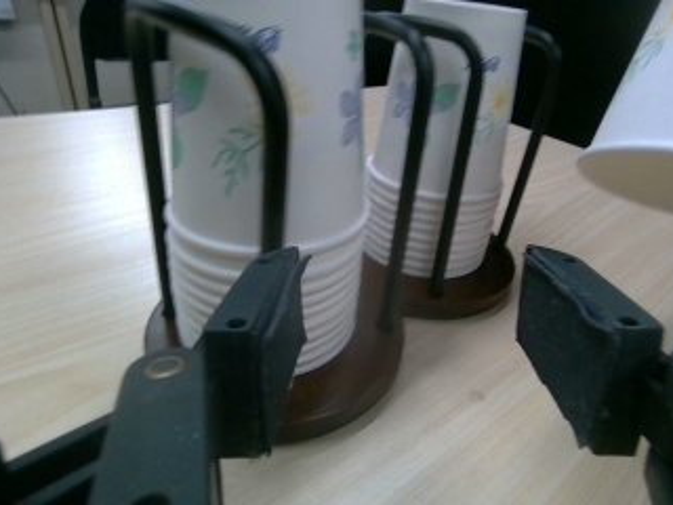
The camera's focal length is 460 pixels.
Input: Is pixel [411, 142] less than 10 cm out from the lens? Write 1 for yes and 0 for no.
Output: 0
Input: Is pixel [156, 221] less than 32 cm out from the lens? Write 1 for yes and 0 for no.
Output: 1
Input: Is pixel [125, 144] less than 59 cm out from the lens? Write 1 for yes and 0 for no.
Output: 1
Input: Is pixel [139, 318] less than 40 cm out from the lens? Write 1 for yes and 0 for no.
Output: 1
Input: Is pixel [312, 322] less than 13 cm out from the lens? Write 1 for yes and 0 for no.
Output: 0
